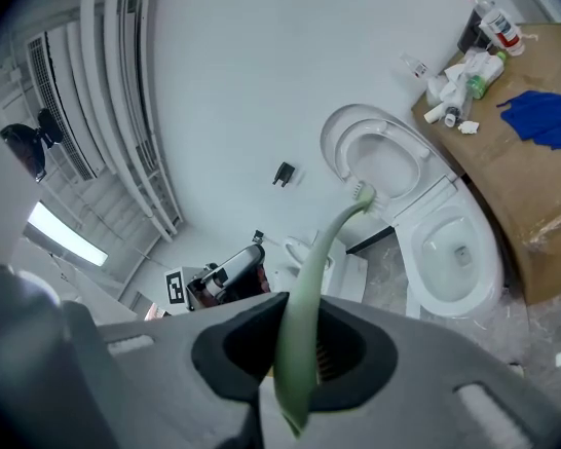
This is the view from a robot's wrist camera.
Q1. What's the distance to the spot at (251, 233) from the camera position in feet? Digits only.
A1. 7.1

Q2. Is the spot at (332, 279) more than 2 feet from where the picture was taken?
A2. yes

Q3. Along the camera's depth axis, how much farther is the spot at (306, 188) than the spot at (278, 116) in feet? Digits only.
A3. 1.2

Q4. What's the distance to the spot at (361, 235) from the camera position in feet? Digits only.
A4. 4.7

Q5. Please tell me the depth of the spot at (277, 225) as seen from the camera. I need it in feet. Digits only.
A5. 5.8

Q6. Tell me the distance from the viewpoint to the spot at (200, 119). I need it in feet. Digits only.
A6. 3.4

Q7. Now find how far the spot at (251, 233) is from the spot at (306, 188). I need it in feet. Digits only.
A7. 3.9

